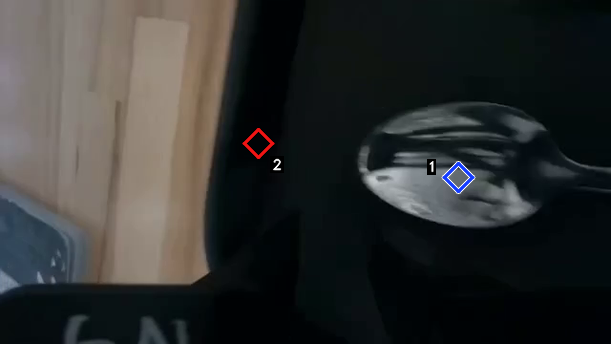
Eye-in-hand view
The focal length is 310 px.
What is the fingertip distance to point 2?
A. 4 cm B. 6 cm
B
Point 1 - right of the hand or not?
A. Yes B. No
A
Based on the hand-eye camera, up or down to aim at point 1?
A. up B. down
A
